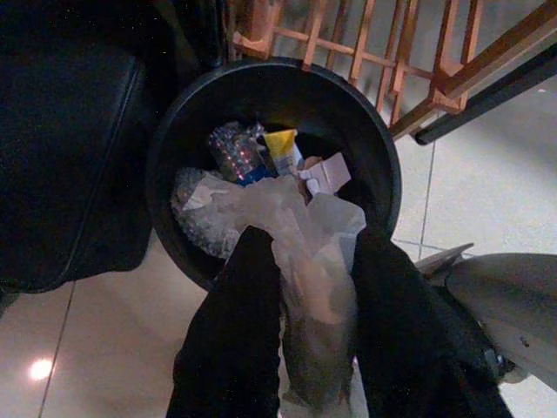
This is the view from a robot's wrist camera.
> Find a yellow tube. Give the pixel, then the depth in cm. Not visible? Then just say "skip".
<280, 151>, 52.7 cm
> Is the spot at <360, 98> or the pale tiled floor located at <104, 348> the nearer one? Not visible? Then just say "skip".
The spot at <360, 98>.
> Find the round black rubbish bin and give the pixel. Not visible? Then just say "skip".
<165, 156>
